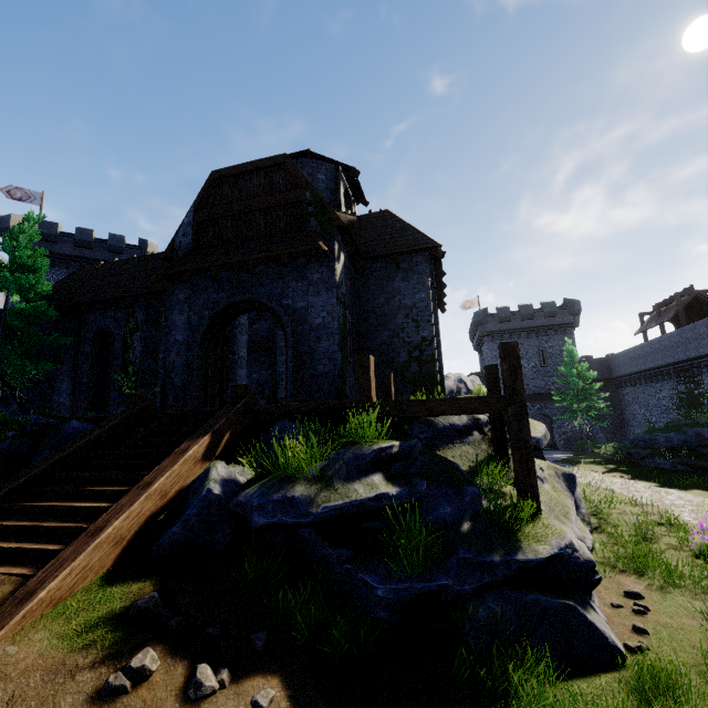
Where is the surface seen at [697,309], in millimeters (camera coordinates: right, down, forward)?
(30428, -3969, 31359)

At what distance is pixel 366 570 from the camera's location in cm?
489

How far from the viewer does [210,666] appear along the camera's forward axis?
3.83 m

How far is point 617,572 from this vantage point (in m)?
8.00

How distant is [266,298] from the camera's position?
11.4m

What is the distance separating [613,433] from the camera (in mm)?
41188

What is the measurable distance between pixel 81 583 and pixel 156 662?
152cm

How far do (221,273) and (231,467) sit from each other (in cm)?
819

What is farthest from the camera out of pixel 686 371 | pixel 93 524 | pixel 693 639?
pixel 686 371

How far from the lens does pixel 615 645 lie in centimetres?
515

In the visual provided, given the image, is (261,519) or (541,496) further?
(541,496)

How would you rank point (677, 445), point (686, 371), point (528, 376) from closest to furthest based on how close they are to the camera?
1. point (677, 445)
2. point (686, 371)
3. point (528, 376)

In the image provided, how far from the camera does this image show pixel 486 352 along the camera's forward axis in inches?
1725

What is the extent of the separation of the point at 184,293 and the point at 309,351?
5.28 m

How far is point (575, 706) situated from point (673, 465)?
24722 millimetres

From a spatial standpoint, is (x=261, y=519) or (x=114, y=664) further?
(x=261, y=519)

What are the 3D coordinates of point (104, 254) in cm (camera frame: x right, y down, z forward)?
(-2378, -944, 3375)

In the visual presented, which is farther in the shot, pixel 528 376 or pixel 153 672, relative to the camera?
pixel 528 376

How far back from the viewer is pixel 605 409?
32.2m

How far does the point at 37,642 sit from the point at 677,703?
726cm

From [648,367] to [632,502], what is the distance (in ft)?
86.3

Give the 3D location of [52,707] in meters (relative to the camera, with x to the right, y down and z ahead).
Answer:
(-2.65, 3.10, 3.11)

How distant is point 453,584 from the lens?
4816 mm
